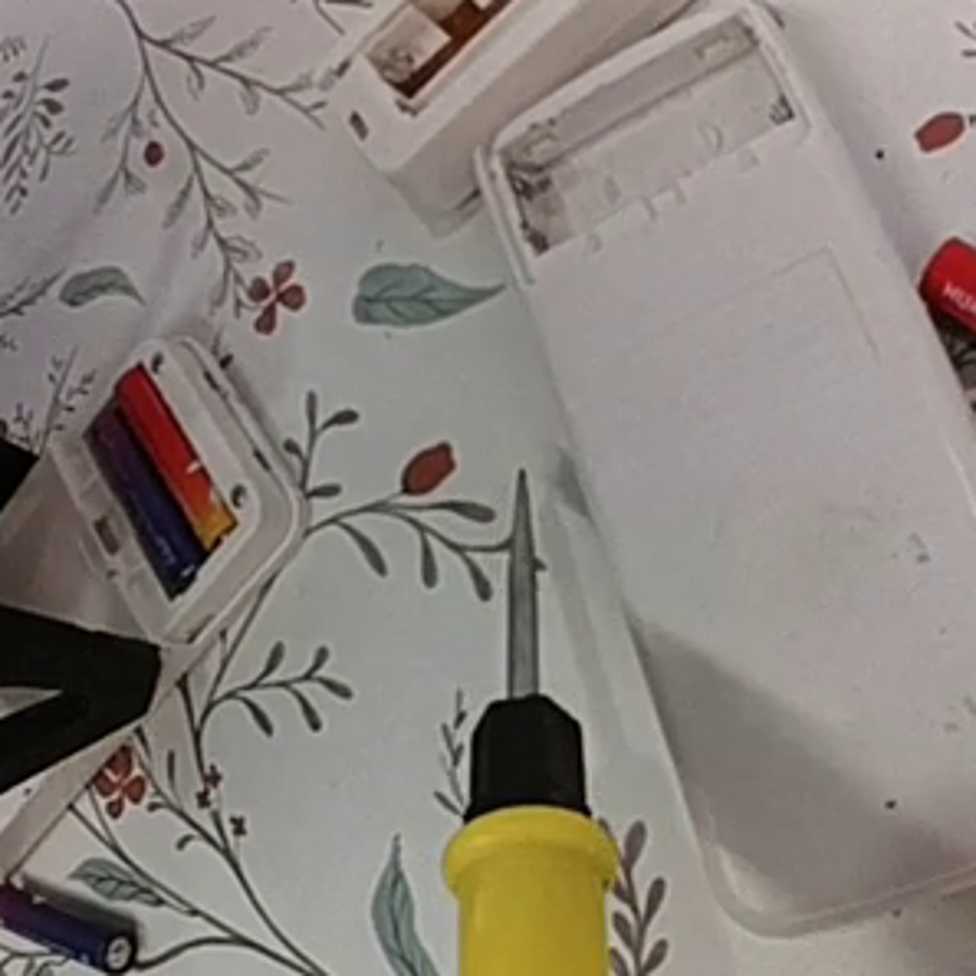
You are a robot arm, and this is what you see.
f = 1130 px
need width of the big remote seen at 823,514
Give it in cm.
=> roughly 5.3 cm
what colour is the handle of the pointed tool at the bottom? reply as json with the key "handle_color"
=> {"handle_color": "yellow"}
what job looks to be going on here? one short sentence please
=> it looks like someone is changing or fitting batteries in some white plastic devices.
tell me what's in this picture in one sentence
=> a pointed tool with a yellow and black handle sits among white plastic devices and some loose batteries on a surface with a floral and leaf pattern.
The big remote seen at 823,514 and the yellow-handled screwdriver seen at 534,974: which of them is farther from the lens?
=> The big remote is further away.
